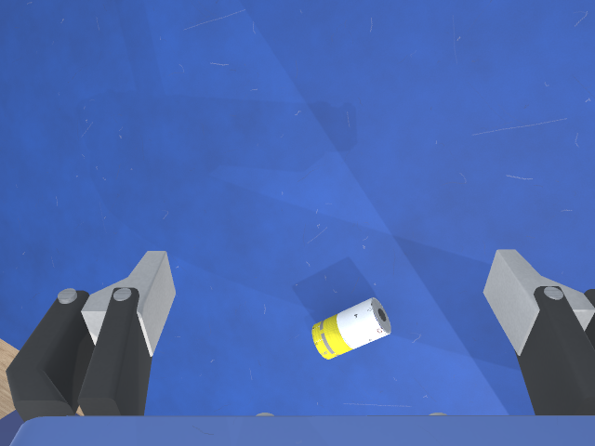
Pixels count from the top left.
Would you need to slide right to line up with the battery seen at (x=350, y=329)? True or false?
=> True.
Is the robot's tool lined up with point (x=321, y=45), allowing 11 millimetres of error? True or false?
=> False.
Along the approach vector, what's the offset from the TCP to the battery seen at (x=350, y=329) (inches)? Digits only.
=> 5.3
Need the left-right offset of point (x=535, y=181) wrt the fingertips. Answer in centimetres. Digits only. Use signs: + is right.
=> 16.7
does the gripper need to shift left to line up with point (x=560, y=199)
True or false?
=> False.
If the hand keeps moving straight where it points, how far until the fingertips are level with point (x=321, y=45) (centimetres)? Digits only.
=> 26.2
